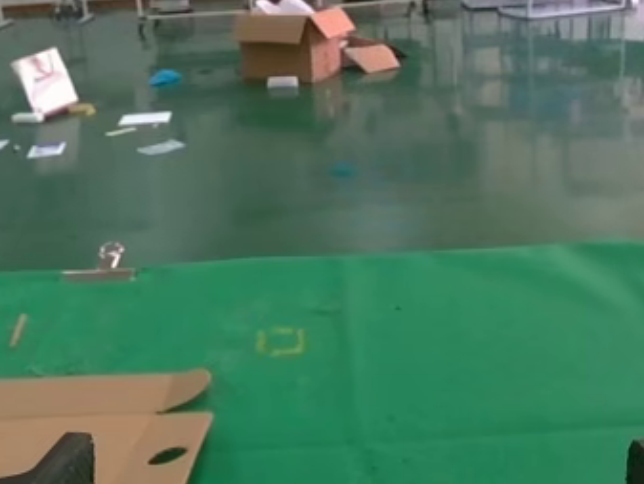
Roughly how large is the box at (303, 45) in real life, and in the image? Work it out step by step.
Real size ≈ 60.8 cm
Edges: (242, 50), (341, 43)
Size in pixels = sqrt((341 - 242)^2 + (50 - 43)^2) = 99 px
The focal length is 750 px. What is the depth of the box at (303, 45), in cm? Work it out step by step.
Distance = focal length * real size / size in pixels = 750 * 60.8 / 99 = 460.6 cm
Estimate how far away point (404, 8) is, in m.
6.999
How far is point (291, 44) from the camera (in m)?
4.374
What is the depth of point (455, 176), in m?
3.277
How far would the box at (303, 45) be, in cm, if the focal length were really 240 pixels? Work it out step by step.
Distance = focal length * real size / size in pixels = 240 * 60.8 / 99 = 147.4 cm
